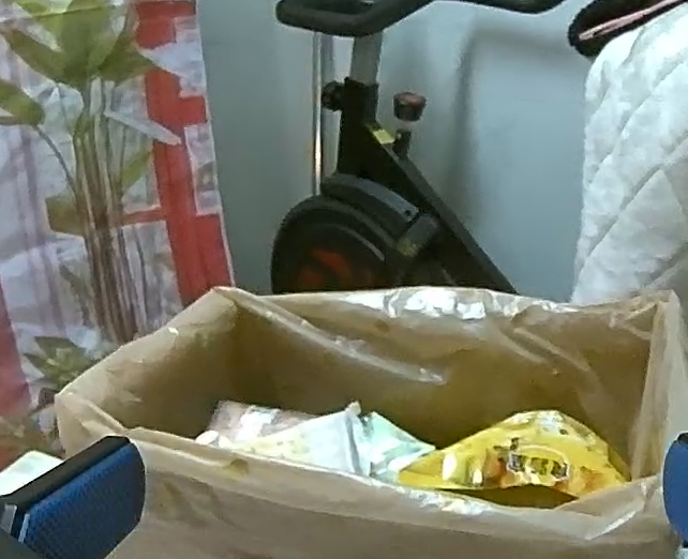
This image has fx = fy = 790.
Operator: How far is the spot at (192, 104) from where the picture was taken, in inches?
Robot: I'd estimate 50.3 inches.
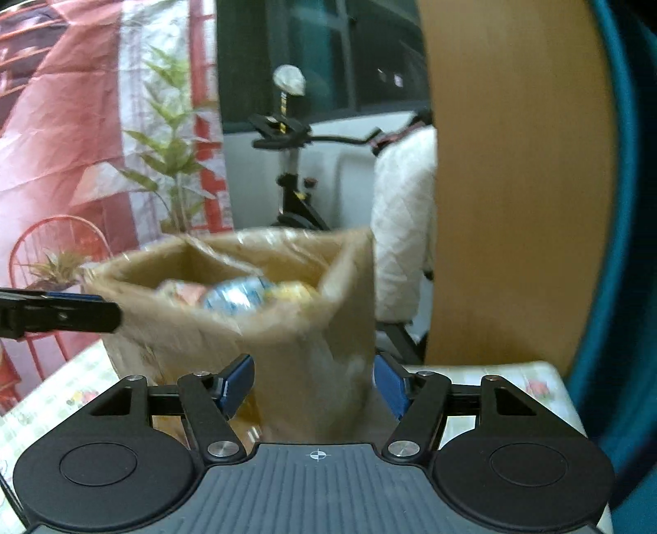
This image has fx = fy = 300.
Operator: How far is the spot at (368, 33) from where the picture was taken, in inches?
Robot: I'd estimate 46.0 inches.
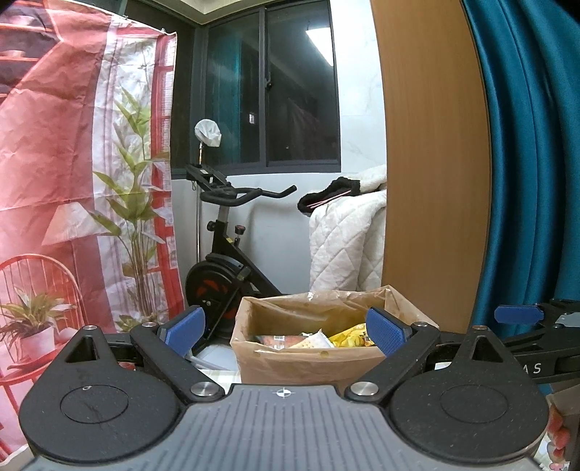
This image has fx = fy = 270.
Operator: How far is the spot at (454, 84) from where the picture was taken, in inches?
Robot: I'd estimate 20.2 inches.
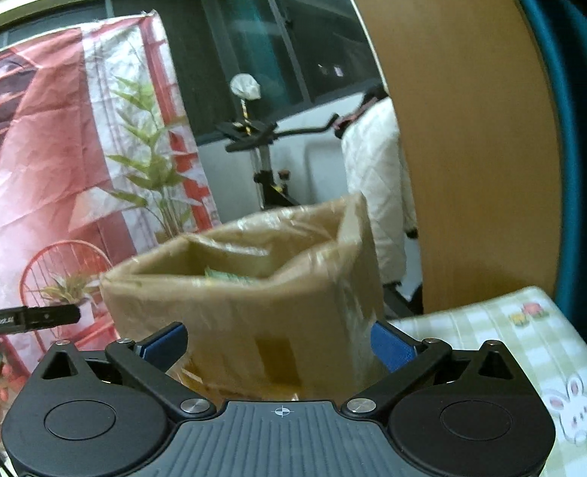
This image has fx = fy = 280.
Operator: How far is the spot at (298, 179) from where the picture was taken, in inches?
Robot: I'd estimate 60.9 inches.
